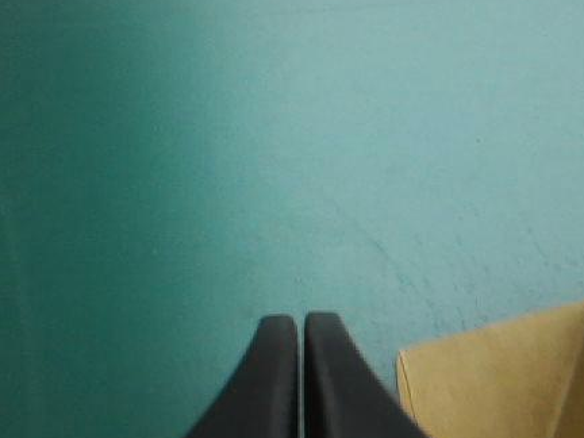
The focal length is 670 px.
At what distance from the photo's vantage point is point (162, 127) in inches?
17.61

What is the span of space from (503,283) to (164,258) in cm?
20.7

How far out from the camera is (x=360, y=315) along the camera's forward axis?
0.394 metres

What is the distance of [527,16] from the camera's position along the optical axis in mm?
507

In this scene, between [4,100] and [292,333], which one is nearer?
[292,333]

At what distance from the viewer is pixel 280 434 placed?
0.080 meters

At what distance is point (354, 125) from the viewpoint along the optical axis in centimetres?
45.6

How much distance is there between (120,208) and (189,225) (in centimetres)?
4.5

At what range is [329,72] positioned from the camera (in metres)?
0.473

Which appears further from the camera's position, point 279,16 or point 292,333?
point 279,16

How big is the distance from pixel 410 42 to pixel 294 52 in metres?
0.087

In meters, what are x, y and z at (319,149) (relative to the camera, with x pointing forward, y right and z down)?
(0.445, 0.019, -0.047)

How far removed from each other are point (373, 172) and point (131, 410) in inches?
8.15

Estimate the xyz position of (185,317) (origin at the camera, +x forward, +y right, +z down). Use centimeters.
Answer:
(39.2, -6.2, 5.7)

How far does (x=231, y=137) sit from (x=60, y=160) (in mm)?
111

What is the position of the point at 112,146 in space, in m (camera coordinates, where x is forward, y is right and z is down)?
(0.440, -0.118, -0.048)

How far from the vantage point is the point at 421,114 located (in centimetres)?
46.3

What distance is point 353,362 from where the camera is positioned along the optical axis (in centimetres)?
9.7

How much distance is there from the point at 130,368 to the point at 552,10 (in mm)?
403

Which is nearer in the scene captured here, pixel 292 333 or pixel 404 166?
pixel 292 333

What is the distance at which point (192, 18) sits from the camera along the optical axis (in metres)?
0.489
